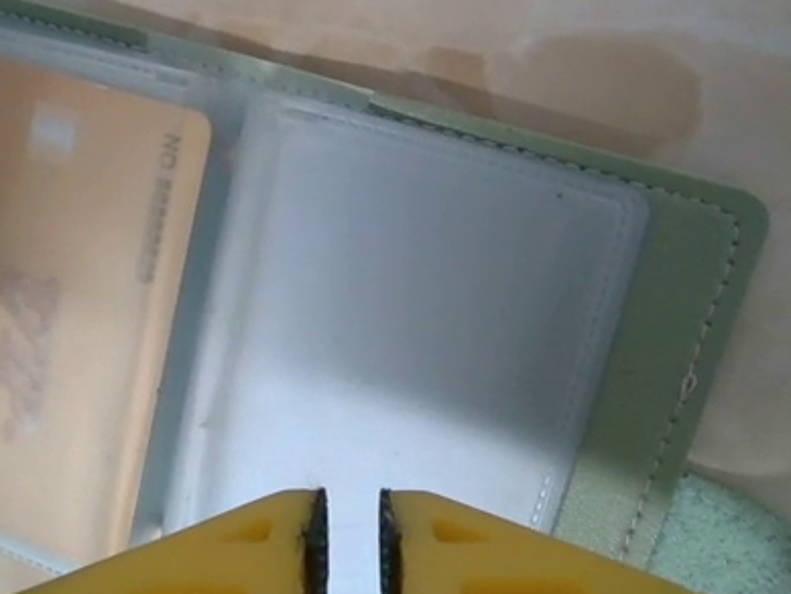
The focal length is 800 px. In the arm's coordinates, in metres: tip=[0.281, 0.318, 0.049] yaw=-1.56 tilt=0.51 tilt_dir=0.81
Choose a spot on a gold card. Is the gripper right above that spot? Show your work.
Gold card: at (57, 182)
Spot straight below the gripper: (436, 429)
Error right in the picture ≈ -0.063 m
Error up in the picture ≈ 0.039 m
Picture right, in the arm's axes = (cos(yaw), sin(yaw)) = (cos(-1.56), sin(-1.56)) = (0.011, -1.000)
Picture up, in the arm's axes = (-sin(yaw), cos(yaw)) = (1.000, 0.011)
Move = error right · picture right + error up · picture up = -0.063 · (0.011, -1.000) + 0.039 · (1.000, 0.011) = (0.038, 0.063) m
Target = tip + move = (0.281, 0.318) + (0.038, 0.063) = (0.319, 0.381) m
Distance to move = √(0.038² + 0.063²) = 0.074 m
Lined up (within 0.02 m)? 0.074 ≥ 0.02, so no
